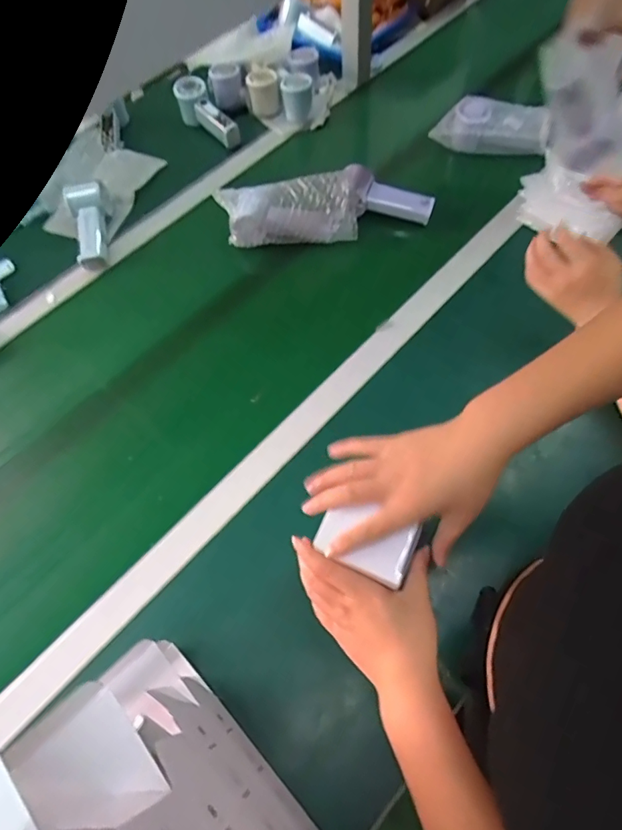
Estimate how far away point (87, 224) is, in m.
0.75
